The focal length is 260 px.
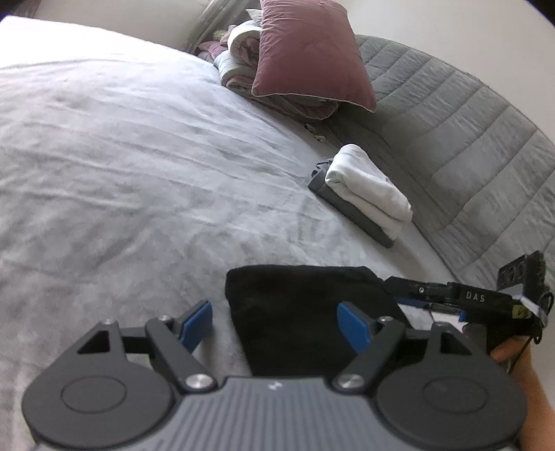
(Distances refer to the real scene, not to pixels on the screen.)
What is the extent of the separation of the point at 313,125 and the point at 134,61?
0.72 m

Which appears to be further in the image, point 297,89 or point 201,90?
point 297,89

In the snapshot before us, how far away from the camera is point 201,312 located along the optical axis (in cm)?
12.4

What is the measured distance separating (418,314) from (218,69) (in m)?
1.28

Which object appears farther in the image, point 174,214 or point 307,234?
point 307,234

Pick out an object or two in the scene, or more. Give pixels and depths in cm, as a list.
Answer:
- mauve pillow [308, 52]: 64.8 cm
- grey bed sheet [138, 180]: 20.5 cm
- quilted grey headboard [468, 138]: 64.7 cm

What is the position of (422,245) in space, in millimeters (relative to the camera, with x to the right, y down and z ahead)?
(404, 5, 630)

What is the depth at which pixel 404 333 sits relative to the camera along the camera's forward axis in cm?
8.5

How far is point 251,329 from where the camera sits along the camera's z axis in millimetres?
154

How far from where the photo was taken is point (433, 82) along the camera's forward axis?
760 millimetres

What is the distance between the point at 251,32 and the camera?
0.70 meters

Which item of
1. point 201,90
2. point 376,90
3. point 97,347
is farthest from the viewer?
point 376,90

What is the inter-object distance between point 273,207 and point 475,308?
251 millimetres

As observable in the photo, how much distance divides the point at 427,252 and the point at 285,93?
636 mm

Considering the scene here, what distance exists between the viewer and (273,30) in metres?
0.65

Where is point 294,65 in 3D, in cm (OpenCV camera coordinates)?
(5.9, -55.2, 66.3)

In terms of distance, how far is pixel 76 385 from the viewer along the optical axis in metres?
0.05

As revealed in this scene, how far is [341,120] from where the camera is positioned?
1004mm
